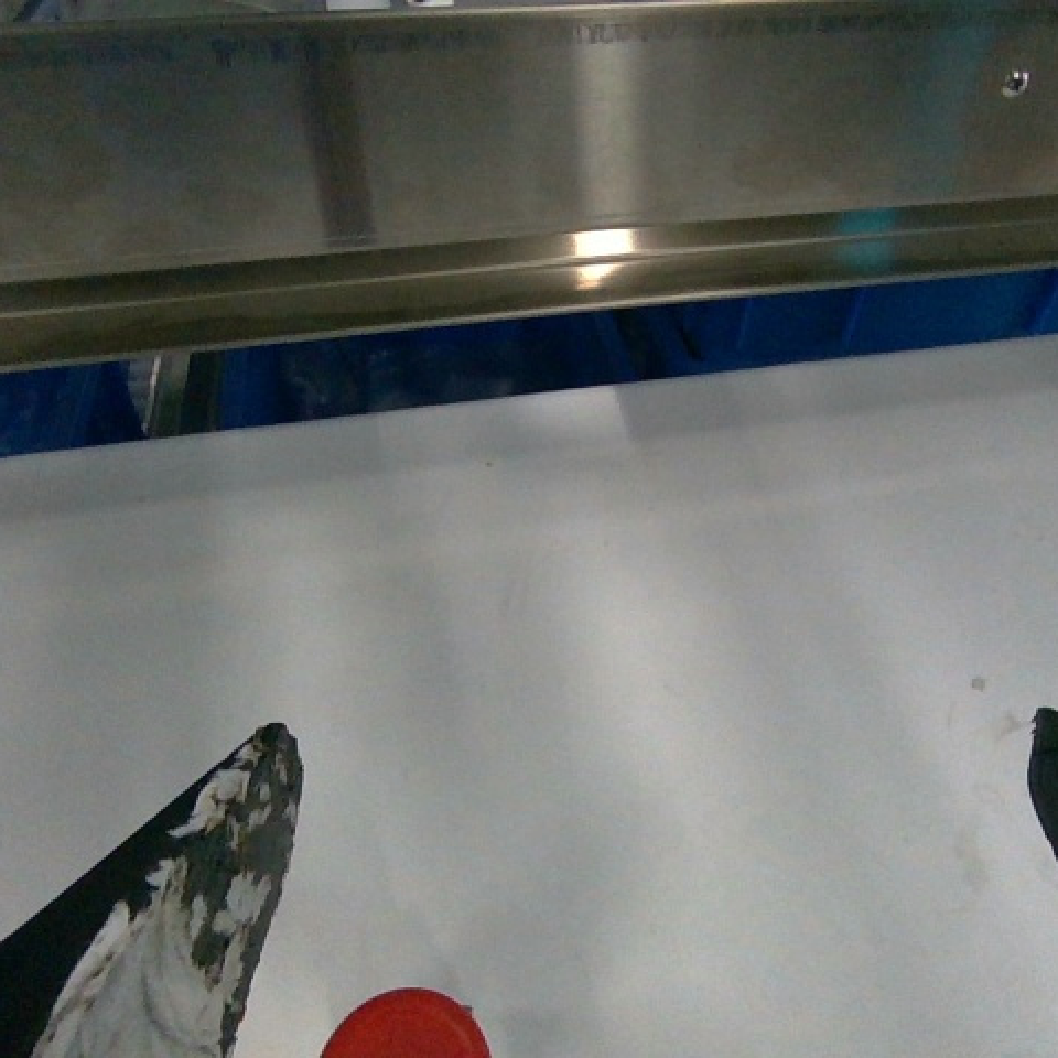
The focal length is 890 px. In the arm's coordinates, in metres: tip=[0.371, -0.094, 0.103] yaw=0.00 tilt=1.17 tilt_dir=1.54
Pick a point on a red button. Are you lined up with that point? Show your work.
Red button: at (408, 1023)
Going straight down, the gripper lands at: (589, 1024)
Offset right in the picture ≈ -0.043 m
Offset up in the picture ≈ -0.010 m
Picture right, in the arm's axes = (cos(yaw), sin(yaw)) = (cos(0.00), sin(0.00)) = (1.000, 0.000)
Picture up, in the arm's axes = (-sin(yaw), cos(yaw)) = (0.000, 1.000)
Move = offset right · picture right + offset up · picture up = -0.043 · (1.000, 0.000) + (-0.010) · (0.000, 1.000) = (-0.043, -0.010) m
Goal = tip + move = (0.371, -0.094) + (-0.043, -0.010) = (0.328, -0.104) m
Length of the move = √((-0.043)² + (-0.010)²) = 0.044 m
Lined up (within 0.02 m)? 0.044 ≥ 0.02, so no
